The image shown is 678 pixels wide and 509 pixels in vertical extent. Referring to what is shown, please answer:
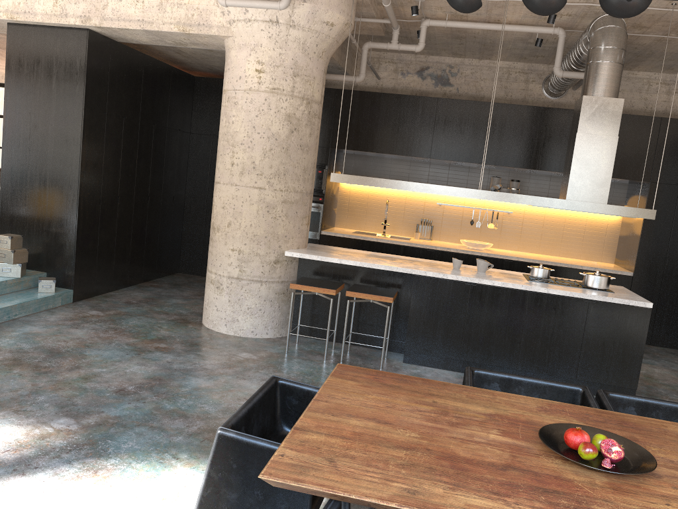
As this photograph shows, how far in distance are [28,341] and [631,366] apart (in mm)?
5473

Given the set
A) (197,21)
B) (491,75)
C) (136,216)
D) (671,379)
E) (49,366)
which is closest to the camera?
(49,366)

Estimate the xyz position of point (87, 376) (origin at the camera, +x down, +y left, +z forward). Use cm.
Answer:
(95, 196, 457)

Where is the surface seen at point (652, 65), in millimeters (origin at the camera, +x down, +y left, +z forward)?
(-2623, -4351, 8148)

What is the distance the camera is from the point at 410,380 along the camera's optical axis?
9.90ft

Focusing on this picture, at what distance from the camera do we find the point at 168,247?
8778 millimetres

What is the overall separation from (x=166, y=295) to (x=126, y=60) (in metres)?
2.93

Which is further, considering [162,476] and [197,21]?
[197,21]

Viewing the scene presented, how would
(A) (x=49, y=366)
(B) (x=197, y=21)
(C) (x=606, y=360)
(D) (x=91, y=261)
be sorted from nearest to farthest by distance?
(A) (x=49, y=366) < (C) (x=606, y=360) < (B) (x=197, y=21) < (D) (x=91, y=261)

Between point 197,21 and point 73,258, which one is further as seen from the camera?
point 73,258

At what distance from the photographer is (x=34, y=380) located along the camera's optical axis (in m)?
4.37

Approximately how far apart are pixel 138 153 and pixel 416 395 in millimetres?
5972

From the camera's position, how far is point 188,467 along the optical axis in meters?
3.38

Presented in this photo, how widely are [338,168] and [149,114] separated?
2.98m

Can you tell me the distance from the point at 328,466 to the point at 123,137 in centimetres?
622

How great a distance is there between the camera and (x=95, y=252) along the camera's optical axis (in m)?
6.98

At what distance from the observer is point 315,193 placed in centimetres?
867

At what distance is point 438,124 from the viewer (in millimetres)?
8225

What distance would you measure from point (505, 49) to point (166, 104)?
479 cm

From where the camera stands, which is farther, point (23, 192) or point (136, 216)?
point (136, 216)

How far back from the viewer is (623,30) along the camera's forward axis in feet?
18.1

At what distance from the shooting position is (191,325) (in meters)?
6.32

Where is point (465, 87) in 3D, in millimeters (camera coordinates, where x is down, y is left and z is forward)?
(-2578, -1953, 9090)
